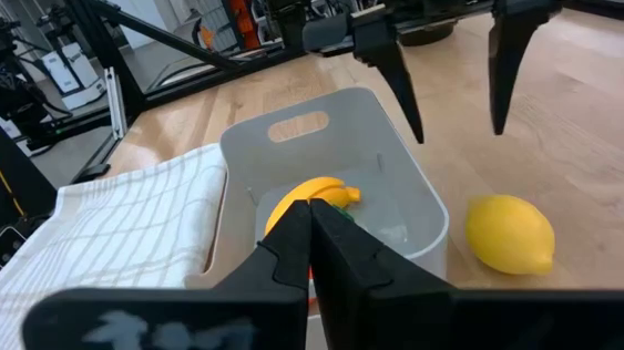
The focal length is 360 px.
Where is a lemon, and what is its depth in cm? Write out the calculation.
Position in the image: (508, 227)
Edges: (510, 196), (510, 273)
Apparent size = 273 - 196 = 77 px
Real size ≈ 4.4 cm
Distance from the camera = focal length × real size / apparent size = 360 × 4.4 / 77 = 20.6 cm
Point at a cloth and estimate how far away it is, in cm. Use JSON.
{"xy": [126, 234], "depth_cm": 36.3}
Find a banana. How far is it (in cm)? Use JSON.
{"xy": [326, 188], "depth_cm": 29.3}
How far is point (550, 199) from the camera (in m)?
0.245
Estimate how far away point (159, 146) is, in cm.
57.3
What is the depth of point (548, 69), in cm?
38.2
